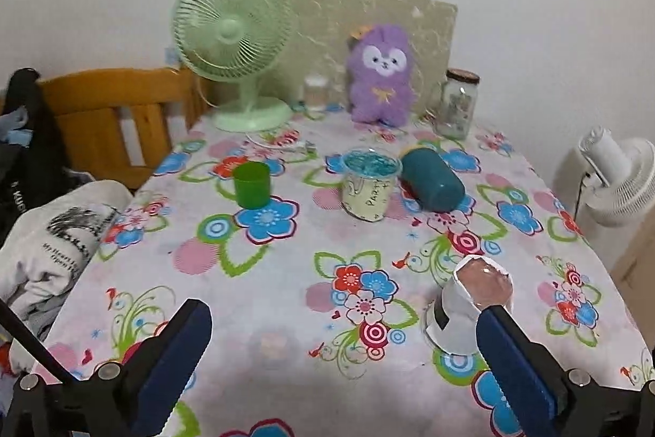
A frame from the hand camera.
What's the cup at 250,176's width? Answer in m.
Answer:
0.048
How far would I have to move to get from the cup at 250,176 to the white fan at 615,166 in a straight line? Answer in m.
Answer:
0.882
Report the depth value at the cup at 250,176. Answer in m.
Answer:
0.446
